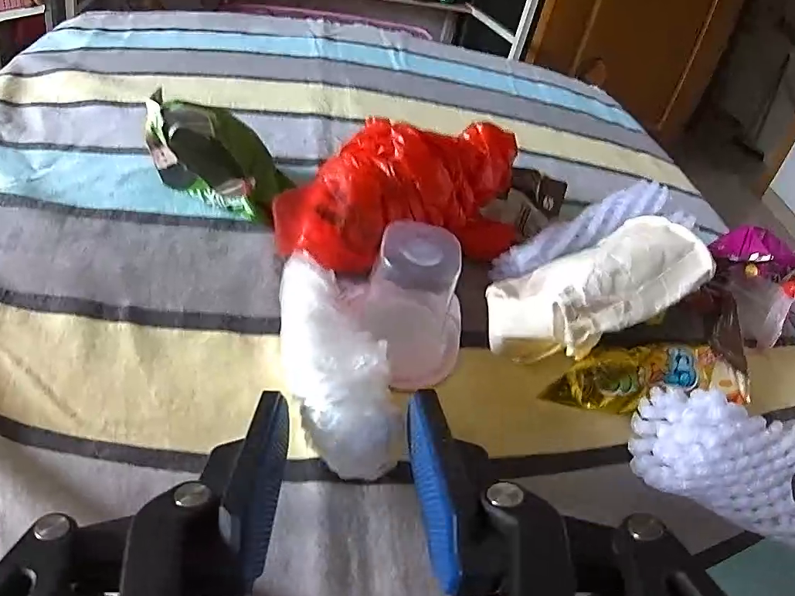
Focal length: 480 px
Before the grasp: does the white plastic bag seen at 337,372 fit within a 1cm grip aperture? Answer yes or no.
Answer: No.
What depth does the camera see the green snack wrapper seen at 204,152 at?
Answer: 16.1cm.
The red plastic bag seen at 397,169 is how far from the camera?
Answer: 15.5cm.
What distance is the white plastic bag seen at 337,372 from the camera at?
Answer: 12.4cm.
